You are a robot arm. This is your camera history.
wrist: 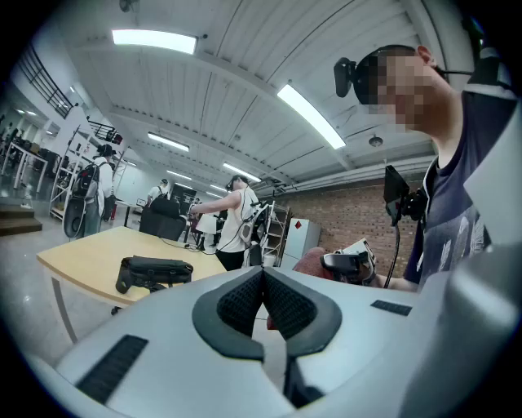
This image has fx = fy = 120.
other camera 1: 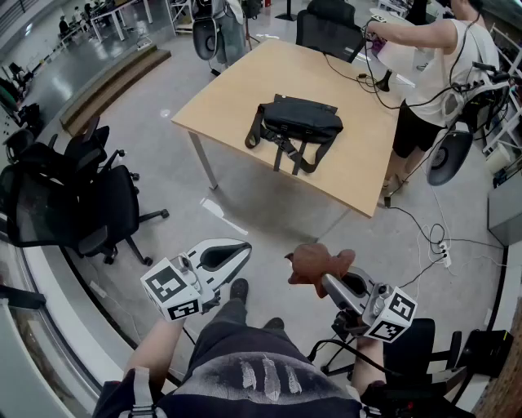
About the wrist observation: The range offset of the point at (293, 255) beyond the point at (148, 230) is 1.57 m.
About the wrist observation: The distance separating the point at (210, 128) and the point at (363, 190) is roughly 3.72 m.
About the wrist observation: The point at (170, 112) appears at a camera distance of 1.92 m.
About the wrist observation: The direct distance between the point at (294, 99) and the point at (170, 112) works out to 2.65 m.
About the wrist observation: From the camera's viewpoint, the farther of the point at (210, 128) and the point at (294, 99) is the point at (210, 128).
